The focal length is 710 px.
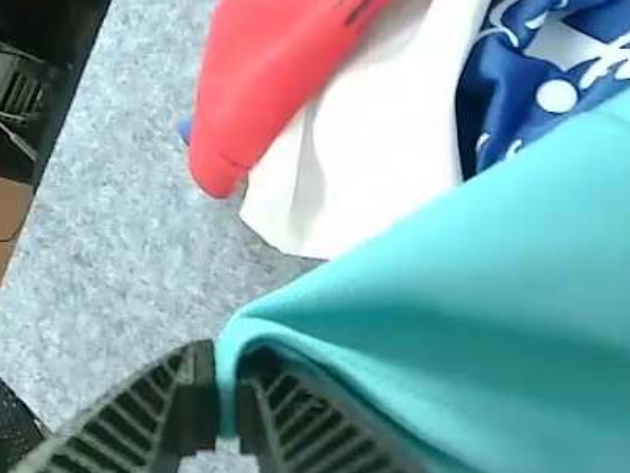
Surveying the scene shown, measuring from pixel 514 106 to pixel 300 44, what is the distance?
2.80 inches

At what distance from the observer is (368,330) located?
132 millimetres

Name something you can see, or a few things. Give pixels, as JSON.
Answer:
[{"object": "teal shirt", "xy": [519, 285]}]

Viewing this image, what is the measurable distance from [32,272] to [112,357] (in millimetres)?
80

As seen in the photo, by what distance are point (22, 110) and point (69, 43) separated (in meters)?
0.184

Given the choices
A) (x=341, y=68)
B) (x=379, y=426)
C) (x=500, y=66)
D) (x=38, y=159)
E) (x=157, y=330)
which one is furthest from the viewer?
(x=38, y=159)

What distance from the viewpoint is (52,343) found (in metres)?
0.354

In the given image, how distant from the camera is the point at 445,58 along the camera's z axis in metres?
0.212

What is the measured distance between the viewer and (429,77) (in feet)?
0.701

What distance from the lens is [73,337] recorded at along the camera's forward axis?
13.67 inches

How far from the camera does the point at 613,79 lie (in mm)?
212

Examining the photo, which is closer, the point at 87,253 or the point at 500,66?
the point at 500,66

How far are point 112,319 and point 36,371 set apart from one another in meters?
0.060

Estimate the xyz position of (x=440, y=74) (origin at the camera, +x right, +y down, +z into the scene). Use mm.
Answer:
(37, -48, 212)

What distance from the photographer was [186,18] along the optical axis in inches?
13.33

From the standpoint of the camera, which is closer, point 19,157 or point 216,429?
point 216,429

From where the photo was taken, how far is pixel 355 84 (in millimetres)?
238

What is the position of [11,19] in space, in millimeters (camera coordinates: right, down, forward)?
(-674, -483, 1539)
